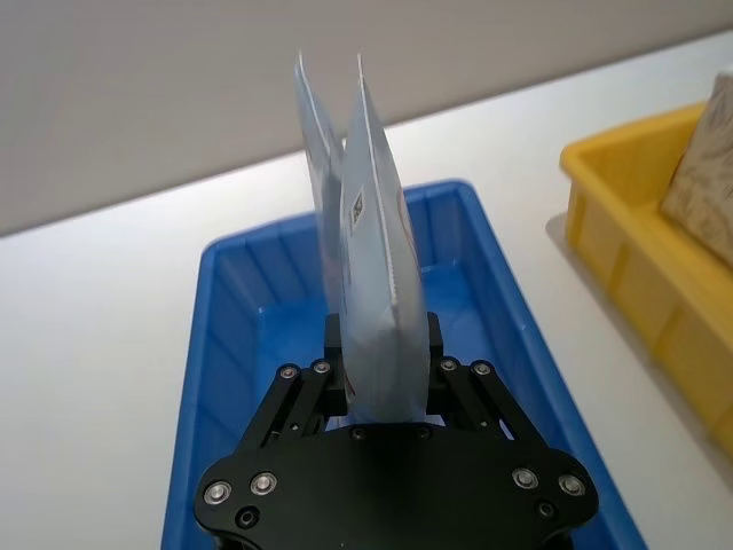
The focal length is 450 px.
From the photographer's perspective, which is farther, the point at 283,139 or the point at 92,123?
the point at 283,139

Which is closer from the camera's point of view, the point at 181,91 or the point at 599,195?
the point at 599,195

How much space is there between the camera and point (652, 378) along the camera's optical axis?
25.6 centimetres

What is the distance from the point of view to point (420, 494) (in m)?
0.100

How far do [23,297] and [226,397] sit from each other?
266 millimetres

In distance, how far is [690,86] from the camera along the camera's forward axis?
1.441 ft

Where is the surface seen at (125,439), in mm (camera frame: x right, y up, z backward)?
(-157, -107, -293)

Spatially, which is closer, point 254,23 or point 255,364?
point 255,364

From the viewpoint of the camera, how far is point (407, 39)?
15.69 inches

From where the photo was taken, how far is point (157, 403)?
30.6 centimetres

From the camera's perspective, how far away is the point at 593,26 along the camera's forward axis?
0.440m

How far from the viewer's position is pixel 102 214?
1.455ft

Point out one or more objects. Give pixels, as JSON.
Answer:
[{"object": "pale-blue squeeze tube", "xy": [372, 253]}]

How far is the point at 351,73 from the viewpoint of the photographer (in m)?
0.409

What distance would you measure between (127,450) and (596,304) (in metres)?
0.318

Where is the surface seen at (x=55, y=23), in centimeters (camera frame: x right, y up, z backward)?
(-22.3, 18.2, -32.2)

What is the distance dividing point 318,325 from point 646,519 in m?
0.214

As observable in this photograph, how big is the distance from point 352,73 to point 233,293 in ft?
0.773
